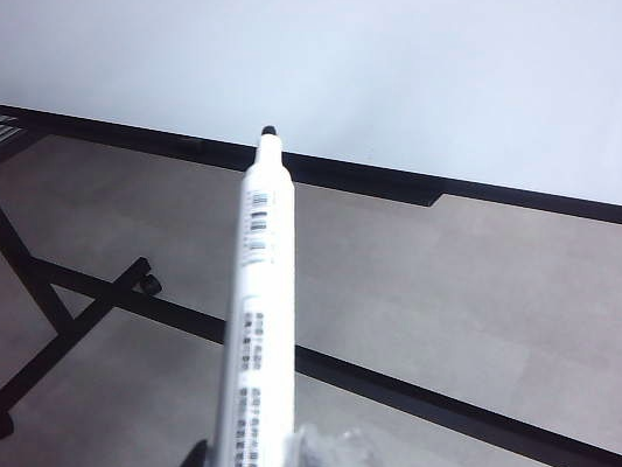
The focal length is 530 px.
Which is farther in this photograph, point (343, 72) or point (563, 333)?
point (563, 333)

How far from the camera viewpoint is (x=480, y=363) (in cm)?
113.5

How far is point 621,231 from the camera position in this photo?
137.3 centimetres

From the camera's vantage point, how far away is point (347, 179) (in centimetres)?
49.5

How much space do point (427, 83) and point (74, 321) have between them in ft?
3.763

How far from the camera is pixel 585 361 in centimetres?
110.1

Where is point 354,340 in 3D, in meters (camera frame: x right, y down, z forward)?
(0.101, 0.250, 1.235)

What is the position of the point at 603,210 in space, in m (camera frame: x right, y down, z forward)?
(0.225, -0.017, 0.412)

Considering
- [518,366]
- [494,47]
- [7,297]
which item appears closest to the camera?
[494,47]

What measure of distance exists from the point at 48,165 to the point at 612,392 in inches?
82.02

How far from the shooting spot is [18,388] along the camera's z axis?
1.185 metres

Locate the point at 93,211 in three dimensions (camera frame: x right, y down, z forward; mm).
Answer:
(-748, -74, 1830)

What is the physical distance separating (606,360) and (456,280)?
365mm

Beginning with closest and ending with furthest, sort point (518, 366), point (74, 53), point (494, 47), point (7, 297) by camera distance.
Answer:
point (494, 47) → point (74, 53) → point (518, 366) → point (7, 297)

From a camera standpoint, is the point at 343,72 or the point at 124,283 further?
the point at 124,283

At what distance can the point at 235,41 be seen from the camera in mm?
483

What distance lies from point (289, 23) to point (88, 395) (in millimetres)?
1049

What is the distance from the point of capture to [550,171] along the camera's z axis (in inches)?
16.23

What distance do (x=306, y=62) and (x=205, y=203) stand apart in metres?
1.350

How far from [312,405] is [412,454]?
0.228m

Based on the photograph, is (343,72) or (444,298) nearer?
(343,72)

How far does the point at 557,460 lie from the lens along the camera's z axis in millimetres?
634

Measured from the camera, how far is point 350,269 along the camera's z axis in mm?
1422
